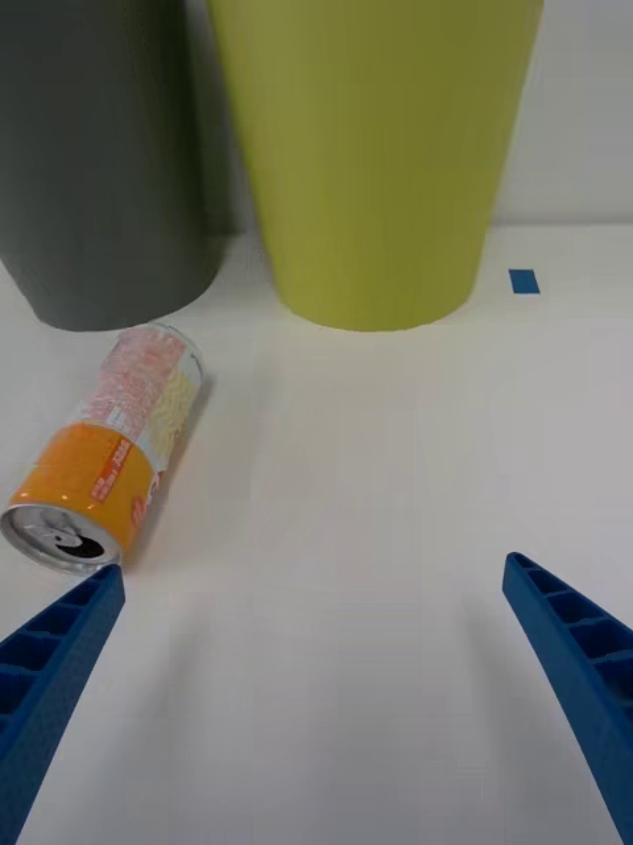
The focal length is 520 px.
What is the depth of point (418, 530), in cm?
24.1
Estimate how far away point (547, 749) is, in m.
0.173
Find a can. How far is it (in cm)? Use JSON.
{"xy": [91, 491], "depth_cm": 21.0}
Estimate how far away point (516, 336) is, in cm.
34.5
